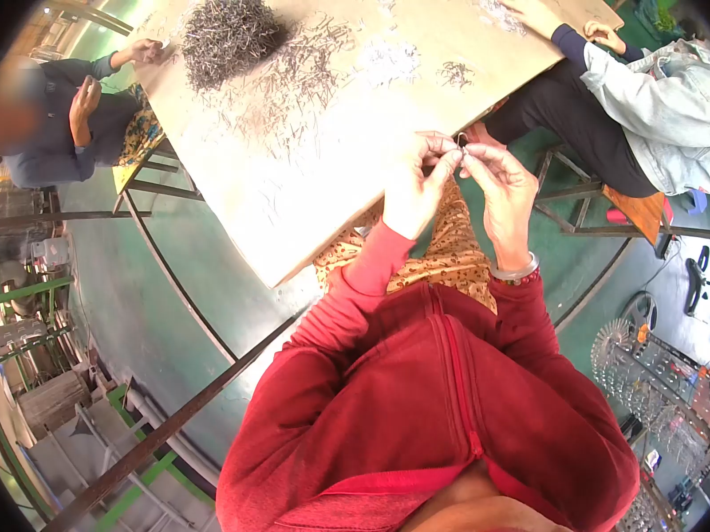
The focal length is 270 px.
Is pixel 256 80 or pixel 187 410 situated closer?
pixel 256 80

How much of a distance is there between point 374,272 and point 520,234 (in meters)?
0.167

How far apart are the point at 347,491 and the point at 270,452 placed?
0.074m

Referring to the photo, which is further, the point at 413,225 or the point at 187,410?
the point at 187,410

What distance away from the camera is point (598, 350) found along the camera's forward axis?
591 mm

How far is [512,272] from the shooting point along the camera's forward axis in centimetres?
28.1

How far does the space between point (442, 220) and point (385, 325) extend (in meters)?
0.441

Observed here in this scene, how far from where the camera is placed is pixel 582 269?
1025 millimetres

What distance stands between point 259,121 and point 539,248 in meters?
1.213

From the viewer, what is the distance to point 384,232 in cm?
28.2

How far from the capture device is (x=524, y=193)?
0.769 feet

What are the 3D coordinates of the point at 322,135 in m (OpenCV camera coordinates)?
(-0.054, -0.213, 0.406)

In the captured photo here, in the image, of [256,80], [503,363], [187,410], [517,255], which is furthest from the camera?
[187,410]

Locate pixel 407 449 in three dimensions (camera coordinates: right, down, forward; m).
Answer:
(0.038, 0.135, 0.164)

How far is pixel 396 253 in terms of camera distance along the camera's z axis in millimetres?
288

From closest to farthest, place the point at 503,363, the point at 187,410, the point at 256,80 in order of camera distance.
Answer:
the point at 503,363
the point at 256,80
the point at 187,410

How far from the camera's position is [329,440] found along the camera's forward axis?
0.165 meters

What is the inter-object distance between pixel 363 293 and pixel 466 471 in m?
0.213

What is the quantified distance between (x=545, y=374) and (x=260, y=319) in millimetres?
1288

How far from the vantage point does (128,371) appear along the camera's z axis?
1669mm

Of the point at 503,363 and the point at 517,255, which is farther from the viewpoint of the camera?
the point at 517,255

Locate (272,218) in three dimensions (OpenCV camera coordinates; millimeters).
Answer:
(-139, -80, 439)

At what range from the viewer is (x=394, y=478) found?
115 millimetres
